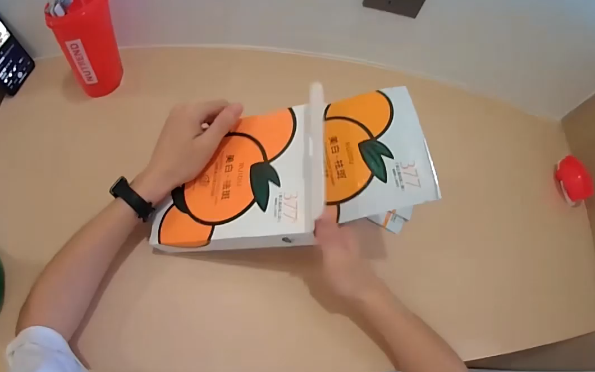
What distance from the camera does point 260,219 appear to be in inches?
13.22

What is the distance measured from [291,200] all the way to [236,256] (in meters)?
0.094

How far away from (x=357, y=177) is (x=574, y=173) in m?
0.575

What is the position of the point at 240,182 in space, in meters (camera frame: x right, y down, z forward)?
(-0.059, -0.004, 0.362)

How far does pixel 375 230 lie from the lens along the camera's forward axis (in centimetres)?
45.3

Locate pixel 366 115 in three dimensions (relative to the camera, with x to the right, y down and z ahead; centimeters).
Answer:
(6.8, -7.2, 34.0)

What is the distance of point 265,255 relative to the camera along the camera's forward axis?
0.365 meters

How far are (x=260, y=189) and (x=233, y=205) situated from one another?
0.033m

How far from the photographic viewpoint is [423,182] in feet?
0.994

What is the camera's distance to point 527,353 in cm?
53.3

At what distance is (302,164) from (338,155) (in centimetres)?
3.5

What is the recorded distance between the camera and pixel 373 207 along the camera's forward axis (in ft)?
1.041

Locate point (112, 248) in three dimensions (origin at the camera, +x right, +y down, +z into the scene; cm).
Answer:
(-20.8, 6.2, 34.3)

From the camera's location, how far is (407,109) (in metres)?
0.330

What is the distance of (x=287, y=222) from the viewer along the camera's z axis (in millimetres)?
326

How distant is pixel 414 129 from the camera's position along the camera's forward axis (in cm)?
32.0

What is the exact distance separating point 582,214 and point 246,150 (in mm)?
684

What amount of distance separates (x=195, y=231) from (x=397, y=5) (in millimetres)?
424
